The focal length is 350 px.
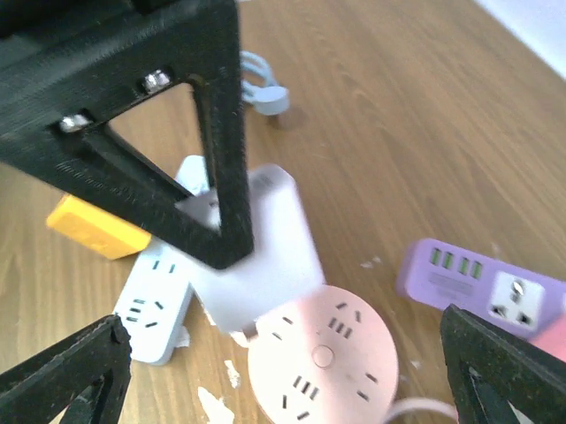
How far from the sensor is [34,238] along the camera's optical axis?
11.37 inches

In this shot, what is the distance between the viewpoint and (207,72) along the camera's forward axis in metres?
0.079

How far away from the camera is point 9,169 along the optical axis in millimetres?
324

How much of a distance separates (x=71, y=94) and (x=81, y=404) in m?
0.070

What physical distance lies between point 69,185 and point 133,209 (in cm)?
1.6

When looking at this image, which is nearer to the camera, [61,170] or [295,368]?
[61,170]

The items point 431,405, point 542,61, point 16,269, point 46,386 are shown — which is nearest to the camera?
point 46,386

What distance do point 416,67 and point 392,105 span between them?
91mm

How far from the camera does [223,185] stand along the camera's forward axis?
100 millimetres

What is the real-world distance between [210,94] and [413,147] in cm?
33.5

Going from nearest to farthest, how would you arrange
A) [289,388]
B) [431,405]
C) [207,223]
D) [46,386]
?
[46,386], [207,223], [289,388], [431,405]

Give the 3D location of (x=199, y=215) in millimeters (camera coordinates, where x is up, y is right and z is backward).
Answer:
(-1, -28, -116)

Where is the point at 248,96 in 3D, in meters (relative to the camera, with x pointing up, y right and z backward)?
(0.125, -0.038, -0.369)

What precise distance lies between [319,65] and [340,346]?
0.346m

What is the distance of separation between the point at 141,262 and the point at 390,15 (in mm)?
502

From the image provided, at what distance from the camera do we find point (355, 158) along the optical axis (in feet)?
1.184

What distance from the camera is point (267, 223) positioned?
12.2 centimetres

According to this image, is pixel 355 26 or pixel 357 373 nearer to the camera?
pixel 357 373

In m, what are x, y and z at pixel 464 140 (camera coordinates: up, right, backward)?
(0.082, 0.203, -0.387)

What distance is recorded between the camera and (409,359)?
0.852ft

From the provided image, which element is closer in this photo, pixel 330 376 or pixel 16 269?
pixel 330 376

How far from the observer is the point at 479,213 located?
0.335 metres

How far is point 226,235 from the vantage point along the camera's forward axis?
11.1cm
